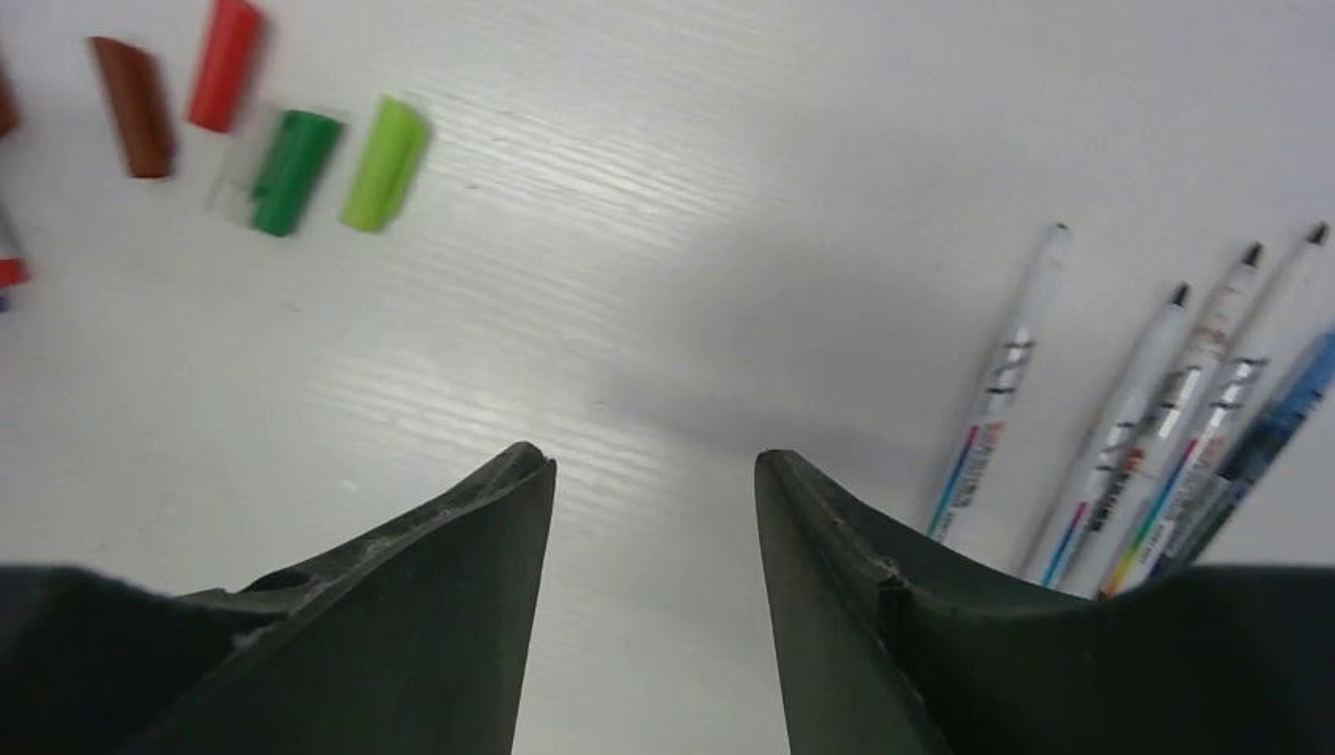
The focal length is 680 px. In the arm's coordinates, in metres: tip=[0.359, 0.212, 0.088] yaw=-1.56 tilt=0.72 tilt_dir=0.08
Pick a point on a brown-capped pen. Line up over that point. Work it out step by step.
Brown-capped pen: pixel (131, 82)
Spot straight below the gripper: (667, 395)
Gap right in the picture ≈ -0.167 m
Gap up in the picture ≈ 0.098 m
Picture right, in the arm's axes = (cos(yaw), sin(yaw)) = (cos(-1.56), sin(-1.56)) = (0.011, -1.000)
Picture up, in the arm's axes = (-sin(yaw), cos(yaw)) = (1.000, 0.011)
Move = gap right × picture right + gap up × picture up = -0.167 × (0.011, -1.000) + 0.098 × (1.000, 0.011) = (0.096, 0.168) m
Goal = tip + move = (0.359, 0.212) + (0.096, 0.168) = (0.455, 0.380) m
Length of the move = √(0.096² + 0.168²) = 0.193 m
Lined up before moving (within 0.02 m)? 0.193 ≥ 0.02, so no
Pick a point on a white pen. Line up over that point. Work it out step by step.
White pen: pixel (1013, 353)
Spot straight below the gripper: (667, 395)
Gap right in the picture ≈ 0.107 m
Gap up in the picture ≈ 0.016 m
Picture right, in the arm's axes = (cos(yaw), sin(yaw)) = (cos(-1.56), sin(-1.56)) = (0.011, -1.000)
Picture up, in the arm's axes = (-sin(yaw), cos(yaw)) = (1.000, 0.011)
Move = gap right × picture right + gap up × picture up = 0.107 × (0.011, -1.000) + 0.016 × (1.000, 0.011) = (0.017, -0.107) m
Goal = tip + move = (0.359, 0.212) + (0.017, -0.107) = (0.376, 0.105) m
Length of the move = √(0.017² + (-0.107)²) = 0.108 m
Lined up before moving (within 0.02 m)? 0.108 ≥ 0.02, so no
